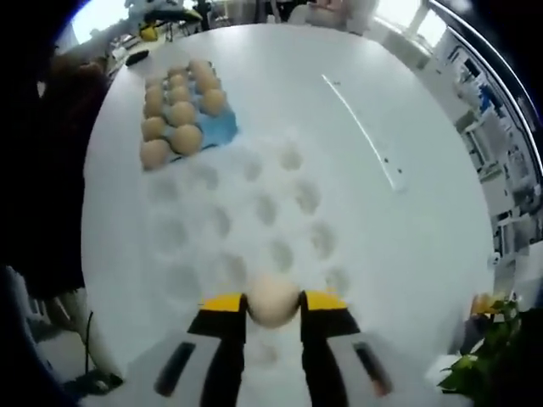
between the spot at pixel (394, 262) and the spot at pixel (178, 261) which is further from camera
The spot at pixel (394, 262).
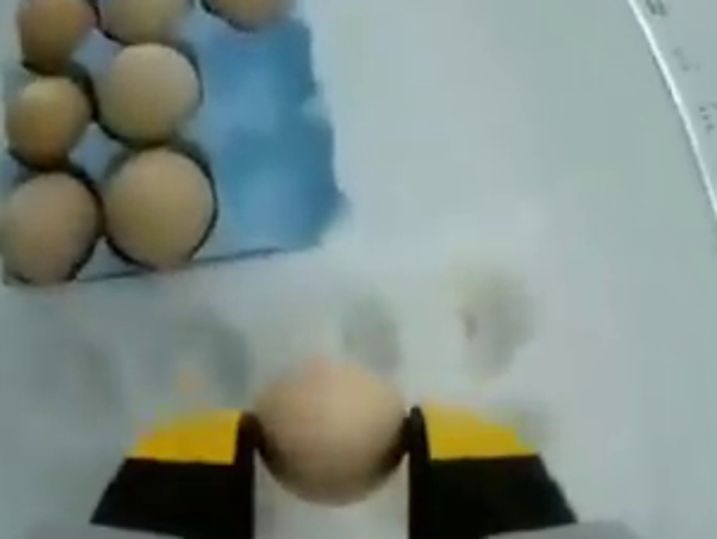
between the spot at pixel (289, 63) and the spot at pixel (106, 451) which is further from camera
The spot at pixel (289, 63).
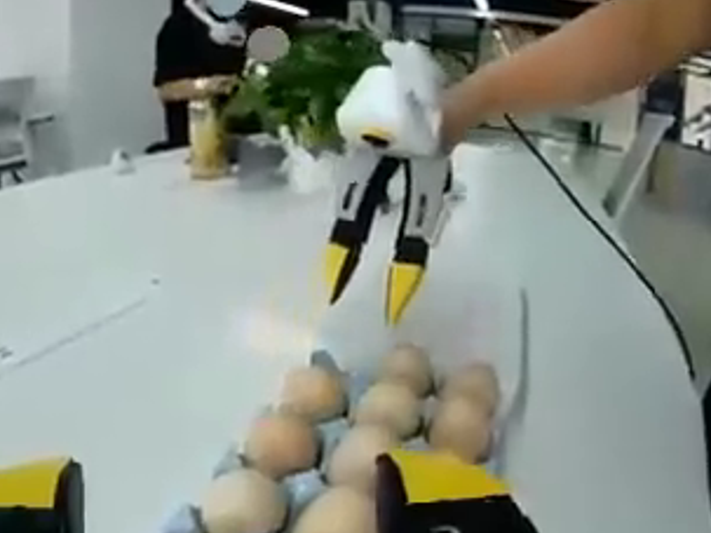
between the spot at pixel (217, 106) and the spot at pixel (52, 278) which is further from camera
The spot at pixel (217, 106).
